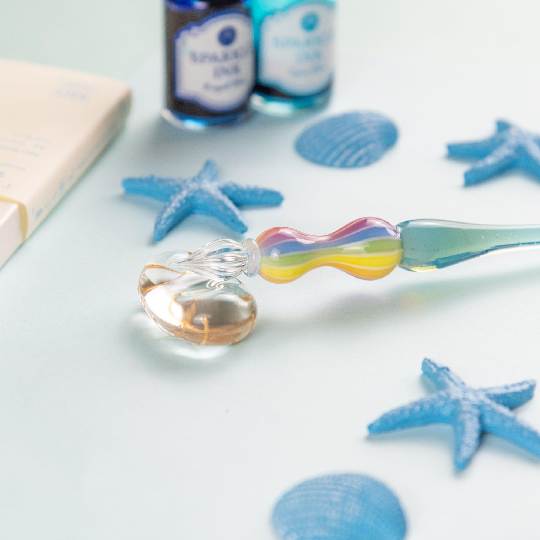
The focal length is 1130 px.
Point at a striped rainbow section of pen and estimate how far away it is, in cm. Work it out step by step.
Location: (331, 250)
Opposite edges: (261, 256), (400, 245)
Size in the image = sqrt((400 - 261)^2 + (256 - 245)^2) = 139 px
Actual size ≈ 3.0 cm
Distance from the camera = focal length * actual size / size in the image = 1130 * 3.0 / 139 = 24.4 cm
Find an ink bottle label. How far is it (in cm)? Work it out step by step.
Location: (215, 61)
Opposite edges: (205, 108), (225, 12)
Size in the image = sqrt((225 - 205)^2 + (108 - 12)^2) = 98 px
Actual size ≈ 2.5 cm
Distance from the camera = focal length * actual size / size in the image = 1130 * 2.5 / 98 = 28.8 cm
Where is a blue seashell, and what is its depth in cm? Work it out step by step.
Location: (347, 139)
Opposite edges: (296, 148), (396, 132)
Size in the image = sqrt((396 - 296)^2 + (148 - 132)^2) = 101 px
Actual size ≈ 2.6 cm
Distance from the camera = focal length * actual size / size in the image = 1130 * 2.6 / 101 = 29.1 cm
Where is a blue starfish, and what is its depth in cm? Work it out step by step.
Location: (199, 198)
Opposite edges: (126, 192), (282, 200)
Size in the image = sqrt((282 - 126)^2 + (200 - 192)^2) = 156 px
Actual size ≈ 3.7 cm
Distance from the camera = focal length * actual size / size in the image = 1130 * 3.7 / 156 = 26.8 cm
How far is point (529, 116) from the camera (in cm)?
31.7
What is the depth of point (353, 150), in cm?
29.3
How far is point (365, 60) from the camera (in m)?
0.350
